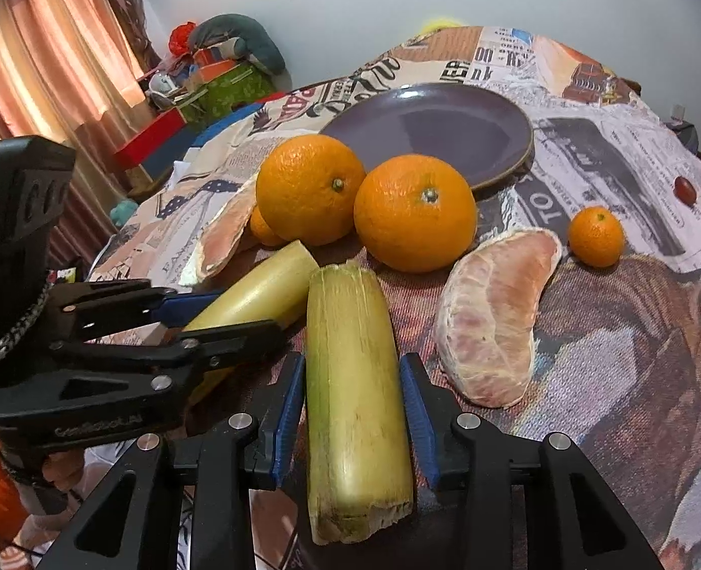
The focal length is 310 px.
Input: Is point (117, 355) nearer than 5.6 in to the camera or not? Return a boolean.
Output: true
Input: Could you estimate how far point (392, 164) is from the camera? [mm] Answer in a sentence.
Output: From the lens, point (392, 164) is about 147 mm away.
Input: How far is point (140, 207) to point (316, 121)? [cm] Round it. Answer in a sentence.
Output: The distance from point (140, 207) to point (316, 121) is 28 cm.
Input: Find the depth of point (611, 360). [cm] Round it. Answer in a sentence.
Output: The depth of point (611, 360) is 10 cm.
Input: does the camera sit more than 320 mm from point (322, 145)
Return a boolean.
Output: false
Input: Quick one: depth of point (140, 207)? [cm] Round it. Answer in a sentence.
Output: Point (140, 207) sits 37 cm from the camera.
